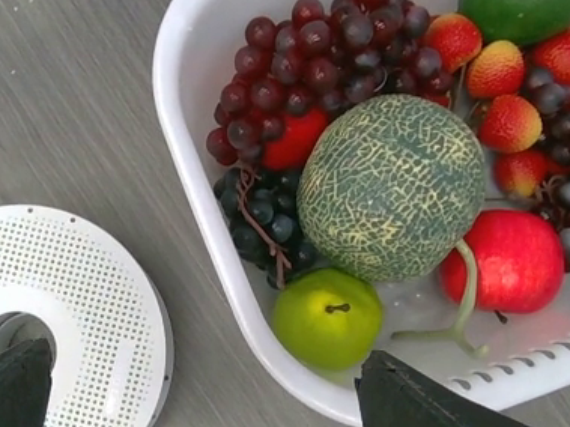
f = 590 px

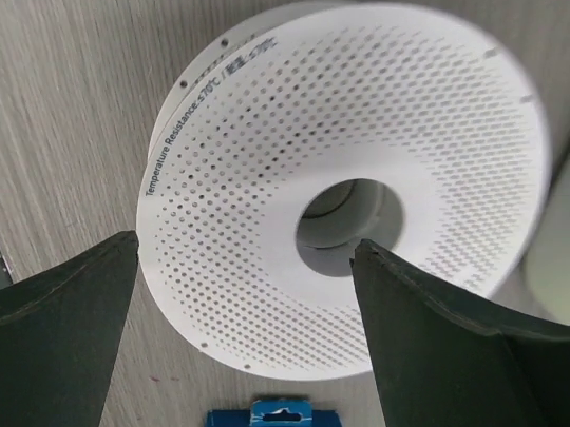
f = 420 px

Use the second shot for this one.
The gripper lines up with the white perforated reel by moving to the right.
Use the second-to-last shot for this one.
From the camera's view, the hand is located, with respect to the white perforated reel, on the right.
